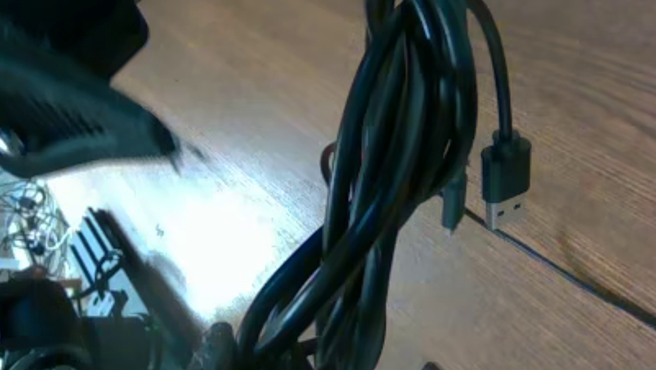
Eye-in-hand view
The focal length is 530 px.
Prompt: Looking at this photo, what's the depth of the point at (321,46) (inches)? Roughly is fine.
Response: Roughly 18 inches.

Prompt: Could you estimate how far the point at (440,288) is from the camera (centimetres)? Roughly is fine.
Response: Depth: 35 centimetres.

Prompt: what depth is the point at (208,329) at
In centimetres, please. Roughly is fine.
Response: 47 centimetres.

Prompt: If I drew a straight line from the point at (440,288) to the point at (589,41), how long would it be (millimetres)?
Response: That's roughly 173 millimetres.

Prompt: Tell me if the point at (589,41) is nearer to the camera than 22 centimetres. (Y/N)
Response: N

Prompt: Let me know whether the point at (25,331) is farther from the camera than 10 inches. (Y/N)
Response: Y

